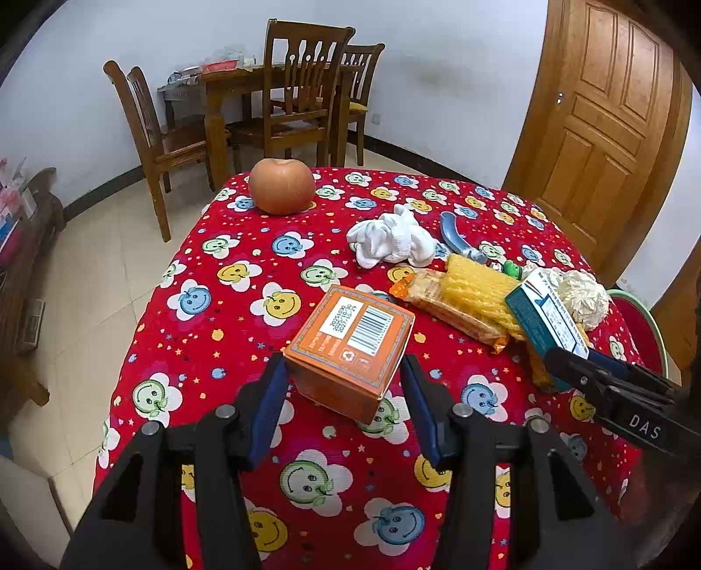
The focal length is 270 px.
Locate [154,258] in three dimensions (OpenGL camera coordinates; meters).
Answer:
(-0.907, 0.150, -1.030)

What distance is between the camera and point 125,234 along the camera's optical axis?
114.0cm

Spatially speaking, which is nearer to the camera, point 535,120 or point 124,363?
point 124,363

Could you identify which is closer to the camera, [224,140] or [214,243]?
[214,243]

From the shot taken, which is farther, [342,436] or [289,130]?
[289,130]

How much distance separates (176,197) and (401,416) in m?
1.83

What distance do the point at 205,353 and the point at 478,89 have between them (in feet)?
6.11

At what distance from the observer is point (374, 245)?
0.730ft

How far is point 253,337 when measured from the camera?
0.18 meters

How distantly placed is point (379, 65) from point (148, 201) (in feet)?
6.40

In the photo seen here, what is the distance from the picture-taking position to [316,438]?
136 millimetres

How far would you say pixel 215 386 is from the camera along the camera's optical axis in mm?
150

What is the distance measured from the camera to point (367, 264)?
222 mm

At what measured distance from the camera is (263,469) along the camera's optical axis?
0.12 m

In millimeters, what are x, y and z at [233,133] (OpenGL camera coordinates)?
(-559, 771, -1078)

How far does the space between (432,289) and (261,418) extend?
16.1 centimetres

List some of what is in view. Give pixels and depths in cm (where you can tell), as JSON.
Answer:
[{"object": "orange box", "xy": [350, 346], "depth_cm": 10.6}, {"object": "white sock", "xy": [389, 239], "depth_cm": 22.4}, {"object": "blue spoon", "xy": [449, 233], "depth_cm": 27.0}, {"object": "apple", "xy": [281, 187], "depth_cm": 26.2}, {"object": "door", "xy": [604, 114]}, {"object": "medicine box", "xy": [547, 319], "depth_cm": 14.6}]

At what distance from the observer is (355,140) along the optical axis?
2.08m
